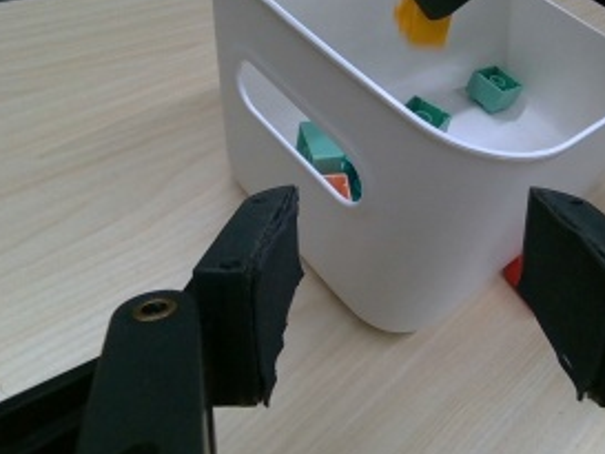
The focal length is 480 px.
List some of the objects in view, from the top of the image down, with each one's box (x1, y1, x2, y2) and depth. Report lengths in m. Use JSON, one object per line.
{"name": "green block", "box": [468, 66, 523, 113], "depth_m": 0.372}
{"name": "green block", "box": [406, 95, 450, 131], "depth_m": 0.341}
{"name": "green block", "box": [297, 122, 346, 175], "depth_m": 0.286}
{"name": "orange block", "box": [324, 173, 352, 199], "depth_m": 0.282}
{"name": "orange block", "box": [503, 255, 523, 290], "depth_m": 0.291}

